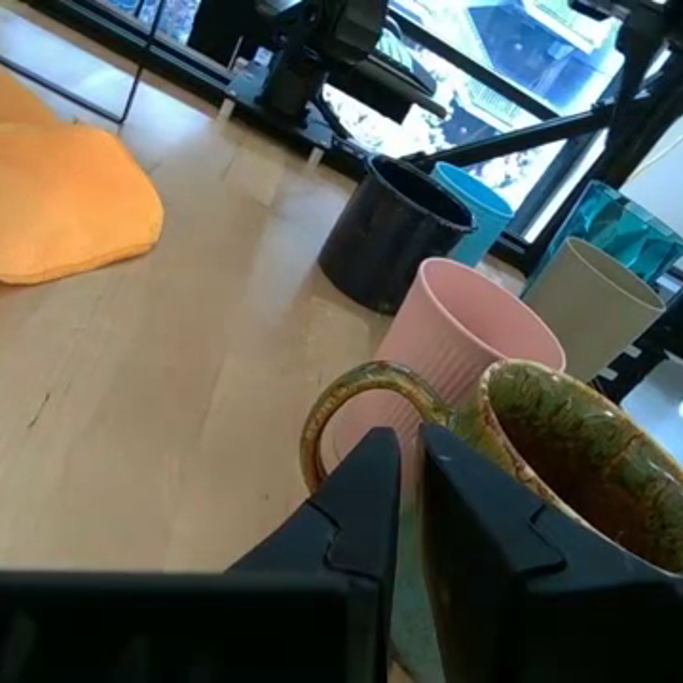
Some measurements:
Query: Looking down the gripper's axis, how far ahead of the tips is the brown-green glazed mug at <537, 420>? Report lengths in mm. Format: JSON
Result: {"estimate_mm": 135}
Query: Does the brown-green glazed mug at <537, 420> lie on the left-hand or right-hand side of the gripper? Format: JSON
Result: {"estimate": "right"}
